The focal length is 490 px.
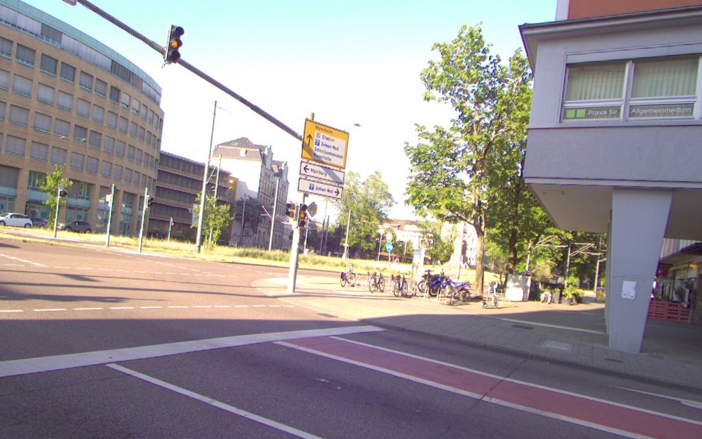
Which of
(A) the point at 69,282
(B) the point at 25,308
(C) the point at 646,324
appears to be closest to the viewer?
(B) the point at 25,308

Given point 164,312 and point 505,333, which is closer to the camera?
point 164,312

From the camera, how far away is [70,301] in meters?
8.69

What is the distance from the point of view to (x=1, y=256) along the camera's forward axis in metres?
14.9

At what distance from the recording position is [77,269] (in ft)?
47.4

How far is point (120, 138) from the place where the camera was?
239 feet

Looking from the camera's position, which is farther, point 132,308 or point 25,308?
point 132,308

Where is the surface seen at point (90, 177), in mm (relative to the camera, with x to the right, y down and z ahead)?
(-36668, -5660, 67014)

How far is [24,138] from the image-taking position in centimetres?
5789

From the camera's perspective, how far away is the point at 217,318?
31.1 ft

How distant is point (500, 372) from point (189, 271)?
15.1m

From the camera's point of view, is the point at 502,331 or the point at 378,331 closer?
the point at 378,331

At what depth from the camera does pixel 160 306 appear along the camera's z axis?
32.2 ft

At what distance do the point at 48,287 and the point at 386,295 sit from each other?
15.5m

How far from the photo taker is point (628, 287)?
1295cm

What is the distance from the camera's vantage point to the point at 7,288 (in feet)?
29.8

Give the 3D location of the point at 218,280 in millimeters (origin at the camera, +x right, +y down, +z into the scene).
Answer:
(-5085, 2270, 18364)

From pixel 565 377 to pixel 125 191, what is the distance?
77.3 m

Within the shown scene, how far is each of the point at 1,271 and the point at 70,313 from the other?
5465 mm

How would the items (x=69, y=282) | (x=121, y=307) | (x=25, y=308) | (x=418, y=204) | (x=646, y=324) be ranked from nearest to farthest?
1. (x=25, y=308)
2. (x=121, y=307)
3. (x=69, y=282)
4. (x=646, y=324)
5. (x=418, y=204)

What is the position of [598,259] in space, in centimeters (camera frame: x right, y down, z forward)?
(3985, 636, 8221)

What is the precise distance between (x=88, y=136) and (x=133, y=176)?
12056 millimetres

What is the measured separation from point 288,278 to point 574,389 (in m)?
18.0
